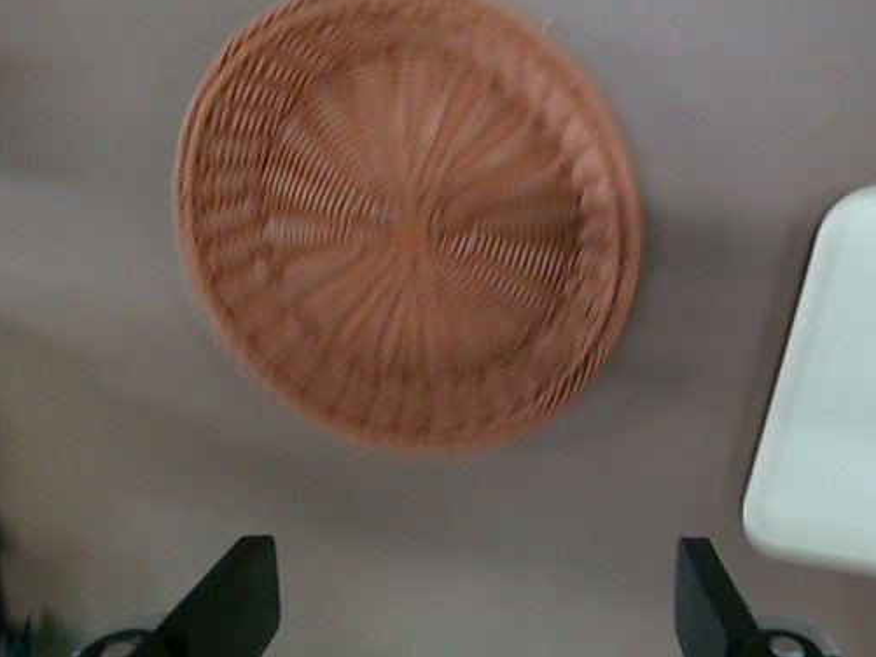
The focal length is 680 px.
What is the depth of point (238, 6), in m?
0.43
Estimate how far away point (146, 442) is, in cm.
56.0
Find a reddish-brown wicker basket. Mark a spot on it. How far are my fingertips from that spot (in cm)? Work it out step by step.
Where the fingertips would meet: at (482, 547), depth ≈ 16.3 cm
Reddish-brown wicker basket: at (410, 215), depth ≈ 45.1 cm
Ahead = object depth - fingertip depth = 45.1 - 16.3 = 28.8 cm
Right of the fingertips ≈ -6.9 cm
Down from the fingertips ≈ -12.9 cm
Total distance = √(ahead² + right² + down²) = √(28.8² + (-6.9)² + (-12.9)²) = 32.3 cm
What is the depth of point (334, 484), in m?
0.55
